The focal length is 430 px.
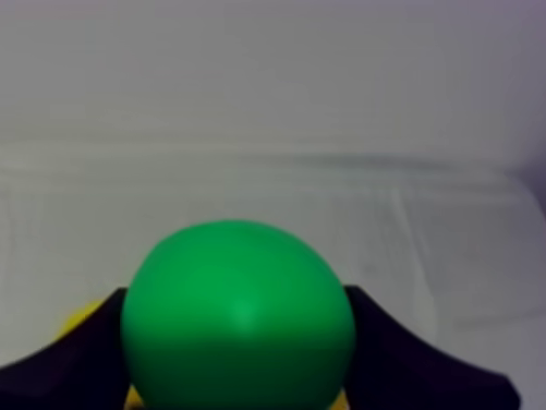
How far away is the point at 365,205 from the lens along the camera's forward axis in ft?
1.473

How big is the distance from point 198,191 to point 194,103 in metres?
0.088

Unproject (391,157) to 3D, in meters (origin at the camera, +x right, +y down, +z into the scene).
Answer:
(0.143, -0.057, 0.495)

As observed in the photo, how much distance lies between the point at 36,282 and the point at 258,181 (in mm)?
239

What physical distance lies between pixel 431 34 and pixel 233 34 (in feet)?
0.640

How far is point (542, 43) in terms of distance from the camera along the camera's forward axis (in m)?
0.397

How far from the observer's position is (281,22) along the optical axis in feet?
1.149

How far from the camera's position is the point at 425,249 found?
1.429ft

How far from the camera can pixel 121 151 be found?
1.370ft

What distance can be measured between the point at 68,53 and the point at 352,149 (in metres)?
0.321

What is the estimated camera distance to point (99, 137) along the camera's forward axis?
1.364 ft

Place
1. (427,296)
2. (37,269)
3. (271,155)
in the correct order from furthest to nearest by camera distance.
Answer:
(271,155) > (427,296) > (37,269)

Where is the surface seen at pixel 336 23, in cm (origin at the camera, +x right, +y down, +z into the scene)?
(5.8, -16.5, 35.8)

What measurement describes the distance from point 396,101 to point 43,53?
0.364m

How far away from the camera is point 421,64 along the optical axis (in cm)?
40.8

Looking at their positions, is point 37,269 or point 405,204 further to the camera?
point 405,204

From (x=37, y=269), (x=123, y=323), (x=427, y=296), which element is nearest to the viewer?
(x=123, y=323)

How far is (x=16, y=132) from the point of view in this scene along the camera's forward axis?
0.394m

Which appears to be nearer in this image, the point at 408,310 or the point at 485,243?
the point at 408,310

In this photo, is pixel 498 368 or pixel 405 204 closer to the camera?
pixel 498 368

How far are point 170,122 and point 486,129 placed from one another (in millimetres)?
395

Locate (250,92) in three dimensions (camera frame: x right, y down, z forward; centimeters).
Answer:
(-2.2, -11.1, 40.7)

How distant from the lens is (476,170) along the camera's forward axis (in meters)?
0.530
